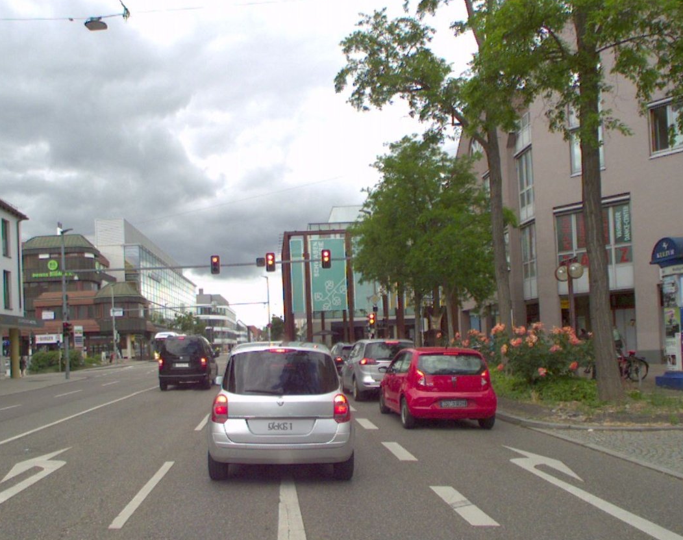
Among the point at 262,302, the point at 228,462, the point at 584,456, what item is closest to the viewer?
the point at 228,462

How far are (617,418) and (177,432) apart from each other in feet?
24.6

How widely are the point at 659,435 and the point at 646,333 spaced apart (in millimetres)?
19337

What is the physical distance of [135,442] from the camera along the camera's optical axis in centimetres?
927

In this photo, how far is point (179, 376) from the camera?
20.1 meters

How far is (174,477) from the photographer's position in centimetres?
698

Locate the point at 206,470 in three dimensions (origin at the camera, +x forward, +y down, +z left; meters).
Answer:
(7.17, 2.37, 1.66)

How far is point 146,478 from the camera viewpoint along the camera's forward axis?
670cm

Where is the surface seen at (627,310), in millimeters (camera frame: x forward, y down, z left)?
(31113, 2076, -12997)

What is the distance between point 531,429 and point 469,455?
321cm

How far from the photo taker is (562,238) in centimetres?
3075

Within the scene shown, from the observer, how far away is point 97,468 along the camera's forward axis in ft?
23.9

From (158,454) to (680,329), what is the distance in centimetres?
1525

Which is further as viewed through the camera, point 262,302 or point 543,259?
point 262,302

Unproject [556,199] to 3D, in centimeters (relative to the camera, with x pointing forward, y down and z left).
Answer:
(3100, -300, -956)

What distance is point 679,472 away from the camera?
7517 mm

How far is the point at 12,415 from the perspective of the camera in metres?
13.9

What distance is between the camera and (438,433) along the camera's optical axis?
1048 cm

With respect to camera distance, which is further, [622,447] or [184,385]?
[184,385]

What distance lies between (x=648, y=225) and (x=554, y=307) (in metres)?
5.09

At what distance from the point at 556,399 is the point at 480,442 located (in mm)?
5369

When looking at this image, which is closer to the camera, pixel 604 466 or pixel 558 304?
pixel 604 466

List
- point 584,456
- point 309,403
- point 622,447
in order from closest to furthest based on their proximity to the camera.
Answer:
point 309,403, point 584,456, point 622,447
